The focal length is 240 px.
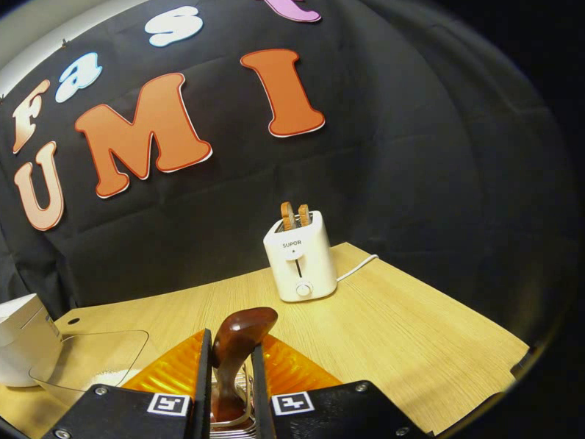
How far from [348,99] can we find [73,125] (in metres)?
0.81

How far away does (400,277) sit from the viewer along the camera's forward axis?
44.1 centimetres

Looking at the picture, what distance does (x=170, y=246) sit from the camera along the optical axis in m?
0.56

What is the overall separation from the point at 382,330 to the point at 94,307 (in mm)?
845

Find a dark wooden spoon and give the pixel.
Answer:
[242,325]

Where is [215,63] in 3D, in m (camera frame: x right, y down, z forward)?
(-0.163, -0.473, 0.475)

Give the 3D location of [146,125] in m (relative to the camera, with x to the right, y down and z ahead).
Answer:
(-0.345, -0.279, 0.465)

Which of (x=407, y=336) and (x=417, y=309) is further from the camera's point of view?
(x=417, y=309)

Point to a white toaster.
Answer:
(300, 256)

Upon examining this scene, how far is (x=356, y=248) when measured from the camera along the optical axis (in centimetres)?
64.7

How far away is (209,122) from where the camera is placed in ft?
1.67

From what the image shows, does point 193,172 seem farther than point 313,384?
Yes

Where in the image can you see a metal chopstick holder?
(231, 435)

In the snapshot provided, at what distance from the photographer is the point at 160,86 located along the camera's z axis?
45.2 centimetres

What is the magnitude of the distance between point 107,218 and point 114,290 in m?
0.27

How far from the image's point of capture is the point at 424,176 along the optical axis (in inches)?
22.89

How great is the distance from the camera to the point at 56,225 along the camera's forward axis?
17.83 inches

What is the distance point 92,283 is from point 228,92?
770mm

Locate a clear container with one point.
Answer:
(101, 359)

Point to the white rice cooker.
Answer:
(9, 340)

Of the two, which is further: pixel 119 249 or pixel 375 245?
pixel 375 245

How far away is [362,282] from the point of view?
0.47 meters

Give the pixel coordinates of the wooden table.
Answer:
(417, 333)
